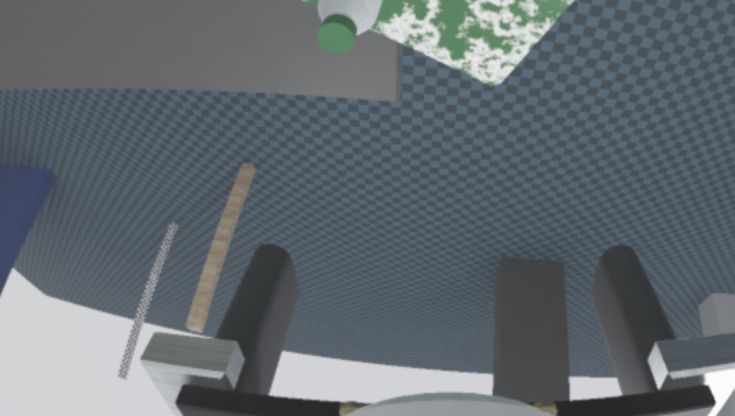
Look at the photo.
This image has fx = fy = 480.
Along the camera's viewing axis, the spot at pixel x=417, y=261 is 2.66 meters out.
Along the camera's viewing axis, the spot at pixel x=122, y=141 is 2.18 meters out.
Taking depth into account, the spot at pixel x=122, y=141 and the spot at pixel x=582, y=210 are 2.26 meters apart.
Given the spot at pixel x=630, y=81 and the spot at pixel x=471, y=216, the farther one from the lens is the spot at pixel x=471, y=216.
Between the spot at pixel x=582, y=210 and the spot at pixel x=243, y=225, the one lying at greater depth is the spot at pixel x=243, y=225.
